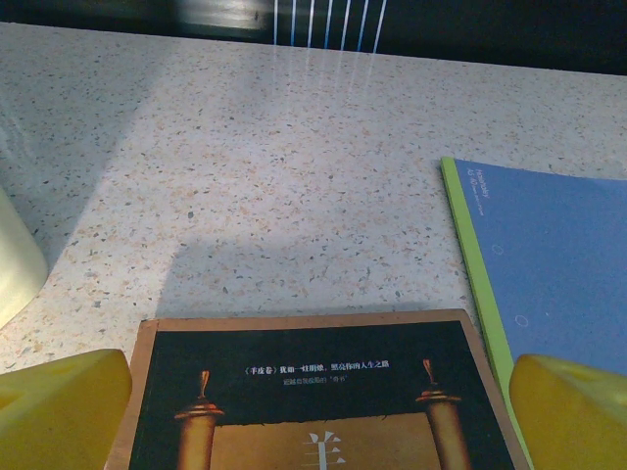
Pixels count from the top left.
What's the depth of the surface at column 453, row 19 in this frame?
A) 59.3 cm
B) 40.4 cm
B
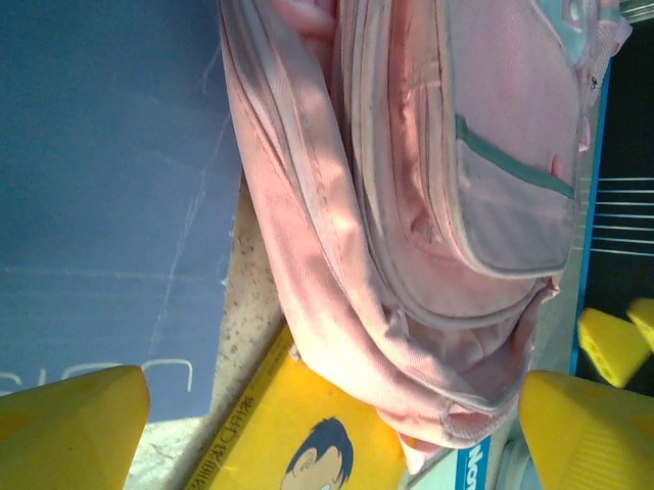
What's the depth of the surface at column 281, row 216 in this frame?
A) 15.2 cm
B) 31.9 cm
A
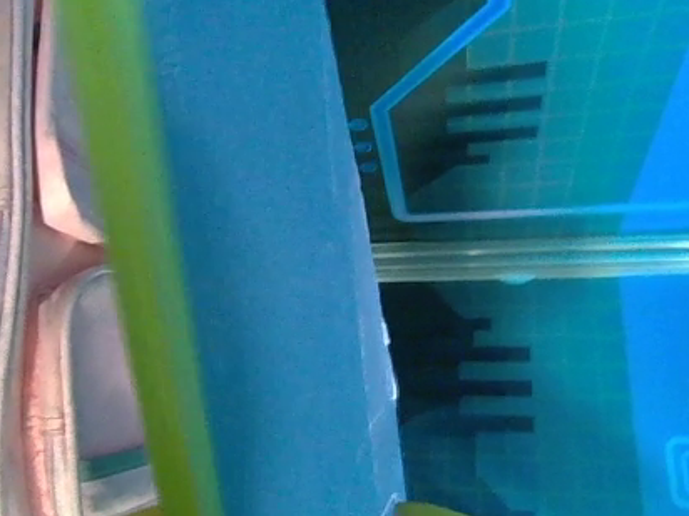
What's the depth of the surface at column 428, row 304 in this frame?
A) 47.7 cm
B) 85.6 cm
B
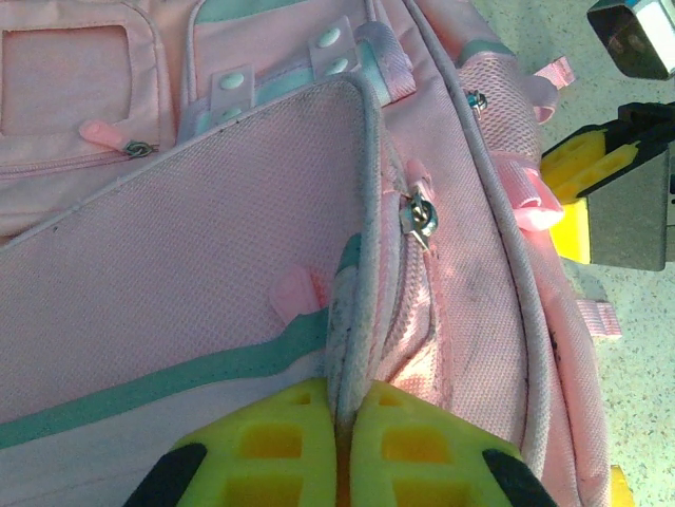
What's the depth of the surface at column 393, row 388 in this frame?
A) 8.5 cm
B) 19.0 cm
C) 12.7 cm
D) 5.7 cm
A
